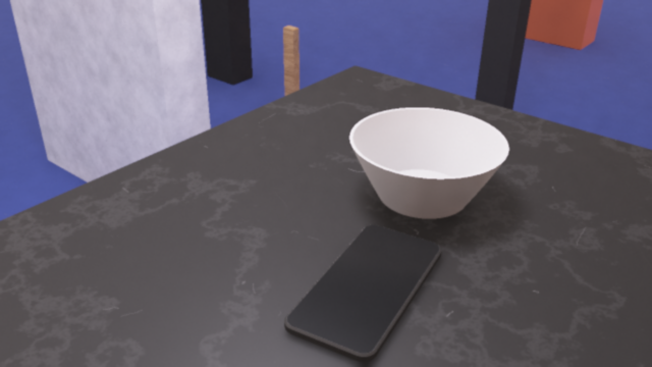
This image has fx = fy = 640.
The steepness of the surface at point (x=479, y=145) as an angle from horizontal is 64°.
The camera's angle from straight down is 60°.
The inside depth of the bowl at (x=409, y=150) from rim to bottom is 5.8 centimetres.
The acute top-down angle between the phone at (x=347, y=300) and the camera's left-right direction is 61°.
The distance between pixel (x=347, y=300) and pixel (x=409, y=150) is 23.7 centimetres.
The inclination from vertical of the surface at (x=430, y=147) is 28°.
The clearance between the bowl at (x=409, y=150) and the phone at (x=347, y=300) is 3.1 centimetres.
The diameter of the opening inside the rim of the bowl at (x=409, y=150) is 14.7 centimetres.
